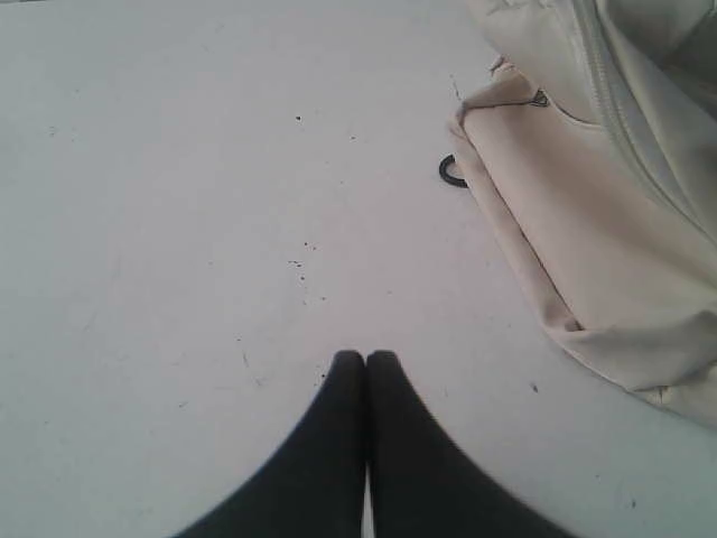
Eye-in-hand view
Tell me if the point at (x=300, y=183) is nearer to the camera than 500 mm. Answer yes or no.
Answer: yes
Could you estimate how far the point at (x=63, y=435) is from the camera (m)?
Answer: Estimated at 0.252 m.
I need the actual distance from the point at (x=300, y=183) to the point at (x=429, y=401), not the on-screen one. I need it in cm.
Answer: About 18.4 cm apart.
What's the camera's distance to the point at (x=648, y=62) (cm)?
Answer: 19.5 cm.
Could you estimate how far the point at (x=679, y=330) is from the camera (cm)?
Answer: The point at (x=679, y=330) sits about 23.9 cm away.
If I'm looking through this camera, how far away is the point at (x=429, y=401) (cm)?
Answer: Approximately 25.6 cm.
